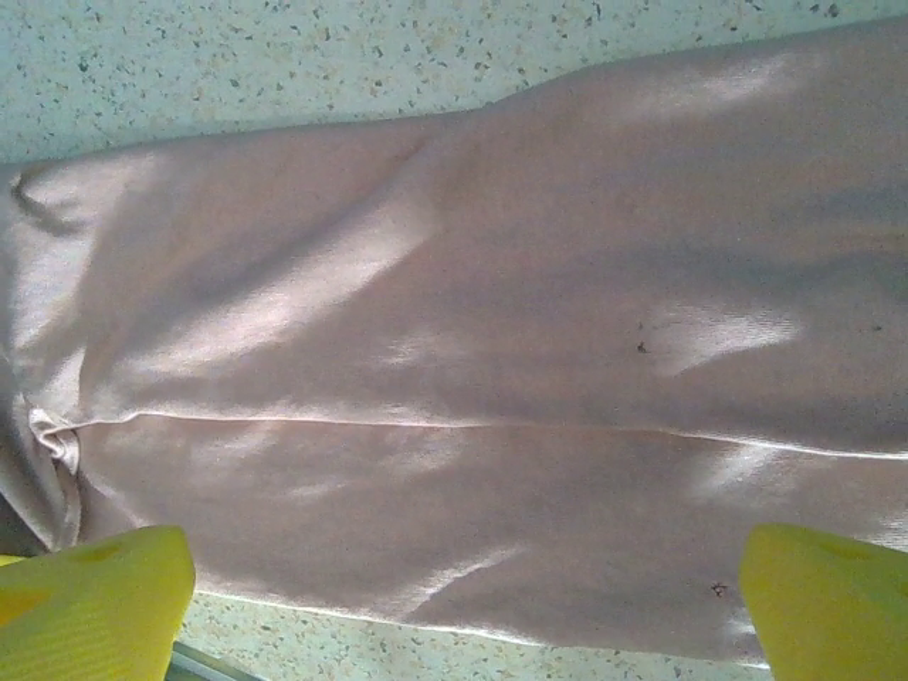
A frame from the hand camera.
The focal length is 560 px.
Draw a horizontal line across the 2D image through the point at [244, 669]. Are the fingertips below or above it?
Above
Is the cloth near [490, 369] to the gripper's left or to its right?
right
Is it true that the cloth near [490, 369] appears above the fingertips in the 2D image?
Yep
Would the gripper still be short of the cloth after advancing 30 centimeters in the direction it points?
Nope
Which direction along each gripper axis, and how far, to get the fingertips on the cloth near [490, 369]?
1.1 centimeters right, 2.6 centimeters down, 11.1 centimeters forward
